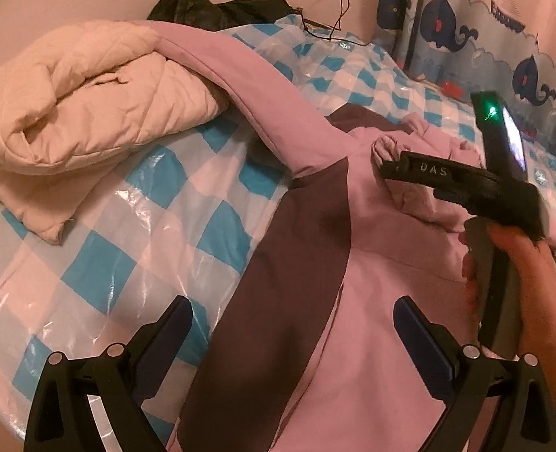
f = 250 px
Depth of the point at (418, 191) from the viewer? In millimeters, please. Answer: Approximately 273 mm.
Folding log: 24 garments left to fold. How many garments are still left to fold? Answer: 24 garments
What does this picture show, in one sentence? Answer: It shows a pink and brown piece of clothing laid out on a checked bedsheet, with black gripper hardware in front of it.
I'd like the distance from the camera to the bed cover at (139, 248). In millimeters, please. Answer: Roughly 193 mm from the viewpoint.
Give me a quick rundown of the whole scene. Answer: A pink and brown garment is spread out on a bed with a shiny blue and white checked sheet, one sleeve stretched toward the upper left. A puffy cream quilt is bunched up on the left. A hand on the right holds a black gripper device, and two dark gripper fingers show along the bottom edge.
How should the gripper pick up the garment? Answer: Pinch a fold or edge of the fabric gently and lift slowly so it doesn't drag the sheet.
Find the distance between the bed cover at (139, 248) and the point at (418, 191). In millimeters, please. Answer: roughly 312 mm
